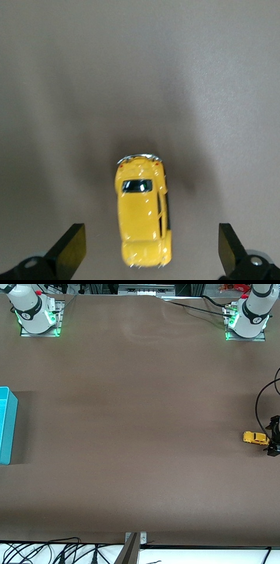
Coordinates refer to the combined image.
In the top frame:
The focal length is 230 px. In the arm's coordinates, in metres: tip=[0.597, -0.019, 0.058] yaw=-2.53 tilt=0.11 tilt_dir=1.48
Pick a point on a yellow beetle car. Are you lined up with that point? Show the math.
Yellow beetle car: pixel (143, 213)
Spot straight below the gripper: (157, 209)
Error right in the picture ≈ -0.011 m
Error up in the picture ≈ -0.002 m
Picture right, in the arm's axes = (cos(yaw), sin(yaw)) = (cos(-2.53), sin(-2.53)) = (-0.819, -0.574)
Picture up, in the arm's axes = (-sin(yaw), cos(yaw)) = (0.574, -0.819)
Move = error right × picture right + error up × picture up = -0.011 × (-0.819, -0.574) + (-0.002) × (0.574, -0.819) = (0.008, 0.008) m
New position = tip + move = (0.597, -0.019) + (0.008, 0.008) = (0.605, -0.011) m
Length of the move = √(0.008² + 0.008²) = 0.011 m
Lined up (within 0.02 m)? 0.011 < 0.02, so yes
